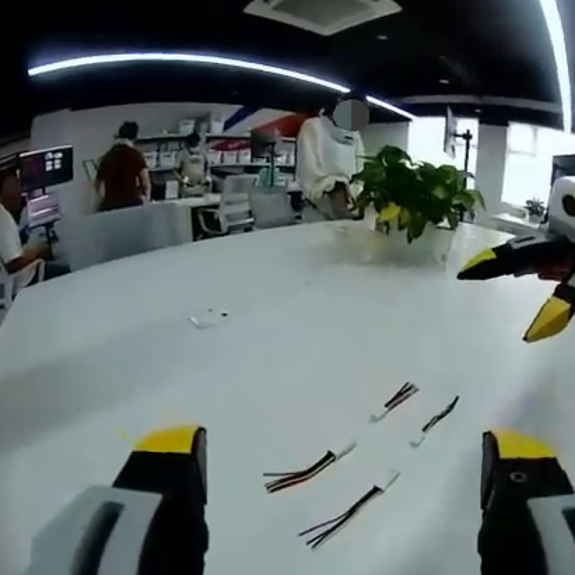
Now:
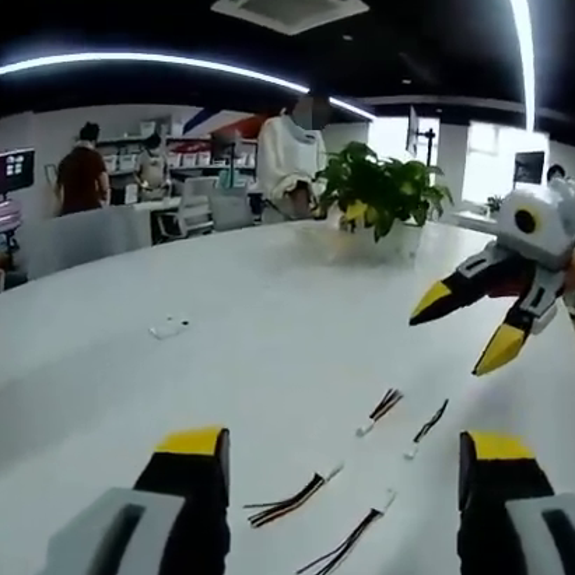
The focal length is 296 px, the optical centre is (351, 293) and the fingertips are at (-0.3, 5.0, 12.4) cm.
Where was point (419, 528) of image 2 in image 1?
[416, 508]
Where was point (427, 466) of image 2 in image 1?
[432, 453]
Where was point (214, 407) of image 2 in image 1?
[243, 390]
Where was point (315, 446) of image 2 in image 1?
[331, 427]
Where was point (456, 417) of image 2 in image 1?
[466, 413]
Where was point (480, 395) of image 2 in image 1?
[491, 395]
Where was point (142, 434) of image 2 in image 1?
[171, 413]
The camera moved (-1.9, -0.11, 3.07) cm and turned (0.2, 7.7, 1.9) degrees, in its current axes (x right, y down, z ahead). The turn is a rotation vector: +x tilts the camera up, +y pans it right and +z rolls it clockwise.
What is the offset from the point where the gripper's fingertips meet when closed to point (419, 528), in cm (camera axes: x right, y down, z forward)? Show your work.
In image 1: (416, 508)
Lens distortion: large, but it has little effect on this depth
Corrected for the turn = (416, 508) rotated by (-0.2, -7.7, -1.9) degrees = (382, 503)
Parallax in x = 382 - 419 = -37 px
Pixels from centre = 382 - 351 = 31 px
Depth = (focal length * move right - pixels from centre * move ahead) / parallax = (296 * (-1.9) - 31 * 3.07) / (-37) = (-562.4 - 95.17) / (-37) = -657.57 / (-37) = 17.8 cm
Right of the camera ~ 5.5 cm
Down from the camera ~ 18.8 cm
Offset = (right, down, depth) - fingertips = (5.5, 18.8, 17.8) - (-0.3, 5.0, 12.4) = (5.8, 13.8, 5.4) cm
Would the fingertips close on that exact spot? no
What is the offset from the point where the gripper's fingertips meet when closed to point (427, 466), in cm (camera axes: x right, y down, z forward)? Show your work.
In image 1: (432, 453)
Lens distortion: large, but it has little effect on this depth
Corrected for the turn = (432, 453) rotated by (-0.2, -7.7, -1.9) degrees = (396, 448)
Parallax in x = 396 - 427 = -31 px
Pixels from centre = 396 - 351 = 45 px
Depth = (focal length * move right - pixels from centre * move ahead) / parallax = (296 * (-1.9) - 45 * 3.07) / (-31) = (-562.4 - 138.15) / (-31) = -700.55 / (-31) = 22.6 cm
Right of the camera ~ 6.8 cm
Down from the camera ~ 15.4 cm
Offset = (right, down, depth) - fingertips = (6.8, 15.4, 22.6) - (-0.3, 5.0, 12.4) = (7.1, 10.4, 10.2) cm
Would the fingertips close on that exact spot? no
